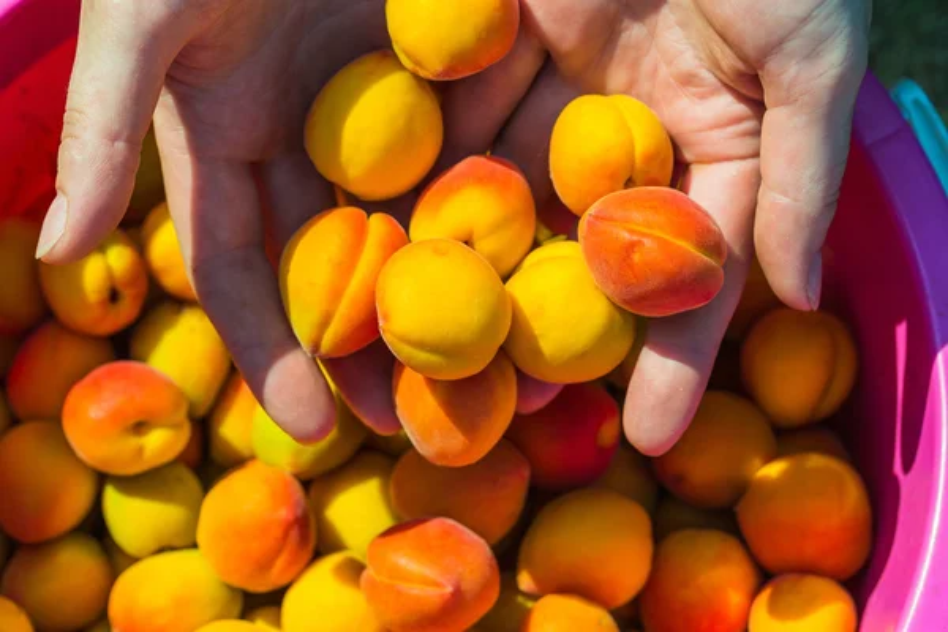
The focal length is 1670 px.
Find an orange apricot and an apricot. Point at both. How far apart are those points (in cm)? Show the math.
Orange apricot: at (653, 250), depth ≈ 45.0 cm
Apricot: at (337, 278), depth ≈ 46.9 cm
Difference in the image plane ≈ 8.7 cm
Depth difference = 46.9 - 45.0 = 1.9 cm
Distance = √(difference in the image plane² + depth difference²) = √(8.7² + 1.9²) = 8.9 cm
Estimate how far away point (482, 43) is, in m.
0.485
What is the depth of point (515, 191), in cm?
48.9
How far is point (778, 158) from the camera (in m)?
0.479
